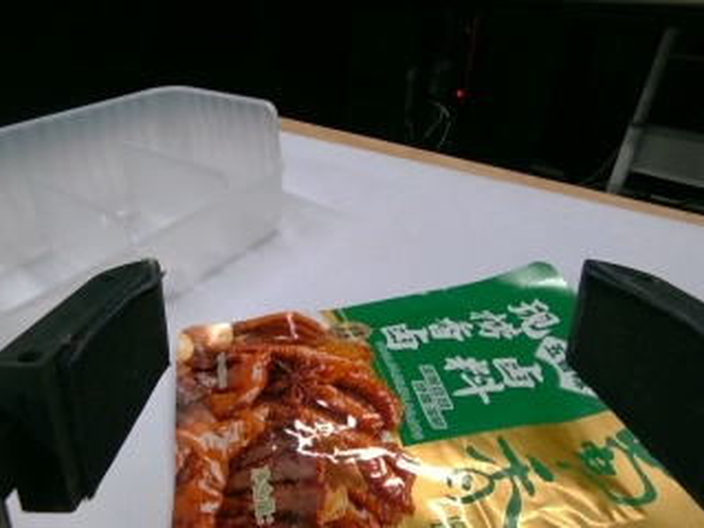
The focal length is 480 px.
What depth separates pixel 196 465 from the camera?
194 millimetres

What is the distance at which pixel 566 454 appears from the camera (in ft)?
0.682

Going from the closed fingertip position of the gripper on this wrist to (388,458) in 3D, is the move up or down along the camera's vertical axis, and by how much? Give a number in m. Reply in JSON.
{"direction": "down", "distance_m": 0.074}

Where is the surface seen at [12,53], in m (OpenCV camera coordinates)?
(-0.754, -0.467, 1.011)

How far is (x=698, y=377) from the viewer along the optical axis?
0.227ft

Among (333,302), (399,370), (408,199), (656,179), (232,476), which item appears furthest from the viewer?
(656,179)

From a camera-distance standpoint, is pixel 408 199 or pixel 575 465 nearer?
pixel 575 465

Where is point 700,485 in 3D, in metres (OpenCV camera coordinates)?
(0.048, 0.031, 0.069)

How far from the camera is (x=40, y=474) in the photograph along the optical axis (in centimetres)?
6.2

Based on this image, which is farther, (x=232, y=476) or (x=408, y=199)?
(x=408, y=199)

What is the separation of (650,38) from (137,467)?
1.758 m

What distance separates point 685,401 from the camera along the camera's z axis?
0.234 feet

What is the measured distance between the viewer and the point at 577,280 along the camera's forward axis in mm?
328

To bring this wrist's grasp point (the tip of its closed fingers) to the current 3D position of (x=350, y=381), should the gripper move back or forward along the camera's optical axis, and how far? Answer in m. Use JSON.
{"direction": "forward", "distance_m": 0.117}

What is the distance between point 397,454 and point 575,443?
0.260 ft

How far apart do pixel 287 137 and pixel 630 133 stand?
4.330 ft

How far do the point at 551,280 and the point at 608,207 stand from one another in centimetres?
16.4

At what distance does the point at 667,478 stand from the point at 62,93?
4.407 feet

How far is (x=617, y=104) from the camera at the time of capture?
5.307ft

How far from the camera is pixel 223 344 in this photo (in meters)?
0.258

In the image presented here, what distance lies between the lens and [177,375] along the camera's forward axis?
0.239 meters

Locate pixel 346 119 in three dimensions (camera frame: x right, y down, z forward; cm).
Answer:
(-2.1, -49.0, 162.8)

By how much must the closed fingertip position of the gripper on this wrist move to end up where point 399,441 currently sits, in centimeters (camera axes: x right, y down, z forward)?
(1.8, 6.9, 9.3)

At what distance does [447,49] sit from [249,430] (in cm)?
198.7

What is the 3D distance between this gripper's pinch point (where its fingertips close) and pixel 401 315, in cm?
16.9

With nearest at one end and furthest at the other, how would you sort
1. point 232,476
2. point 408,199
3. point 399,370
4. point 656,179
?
point 232,476
point 399,370
point 408,199
point 656,179
